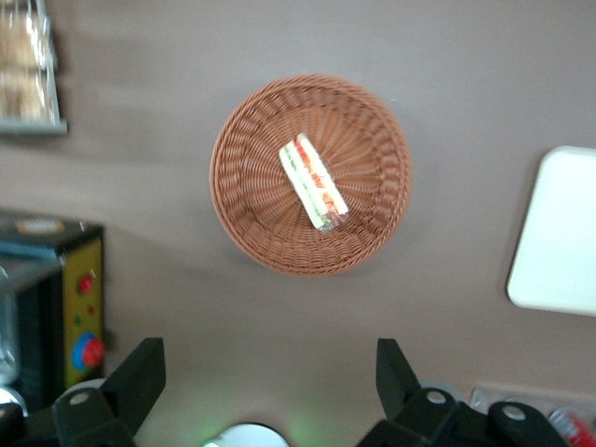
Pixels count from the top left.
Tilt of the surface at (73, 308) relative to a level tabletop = 89 deg
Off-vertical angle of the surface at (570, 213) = 90 deg
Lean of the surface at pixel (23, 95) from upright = 81 deg
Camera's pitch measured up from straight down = 14 deg
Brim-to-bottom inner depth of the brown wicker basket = 4.6cm
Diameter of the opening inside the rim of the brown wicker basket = 27.7cm
